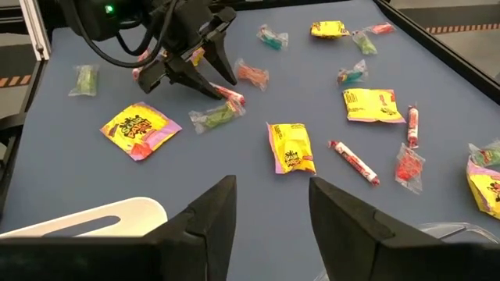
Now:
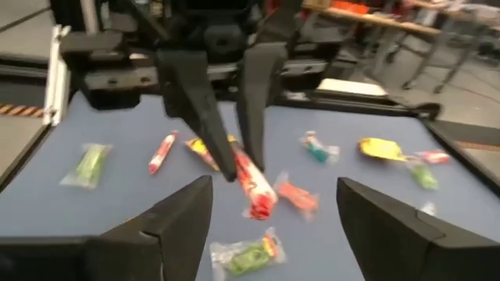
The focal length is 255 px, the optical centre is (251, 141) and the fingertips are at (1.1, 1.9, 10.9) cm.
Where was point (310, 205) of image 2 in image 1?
[263, 79]
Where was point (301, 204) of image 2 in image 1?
[257, 79]
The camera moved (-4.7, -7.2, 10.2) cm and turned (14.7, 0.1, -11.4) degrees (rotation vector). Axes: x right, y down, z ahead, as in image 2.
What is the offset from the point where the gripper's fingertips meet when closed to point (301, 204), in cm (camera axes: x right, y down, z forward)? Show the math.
Same point in image 1: (257, 79)
Lens distortion: small
With the camera's turn undone = (257, 79) rotated by (-14.7, -0.1, 11.4) degrees = (262, 147)
Shift in y = 147 - 204 = -57 px
Pixels from centre = 147 - 141 = 6 px
Depth = (focal length × move down - pixels from centre × move ahead) / shift = (255 × (-7.2) - 6 × 10.2) / (-57) = (-1836 - 61.2) / (-57) = -1897.2 / (-57) = 33.3 cm
Right of the camera = (x - centre x) × depth / focal length = (301 - 251) × 33.3 / 255 = 6.5 cm
Down from the camera = (y - centre y) × depth / focal length = (204 - 141) × 33.3 / 255 = 8.2 cm
Offset = (right, down, depth) - fingertips = (6.5, 8.2, 33.3) - (1.1, 1.9, 10.9) = (5.4, 6.3, 22.4) cm
Would the fingertips close on that exact spot? no
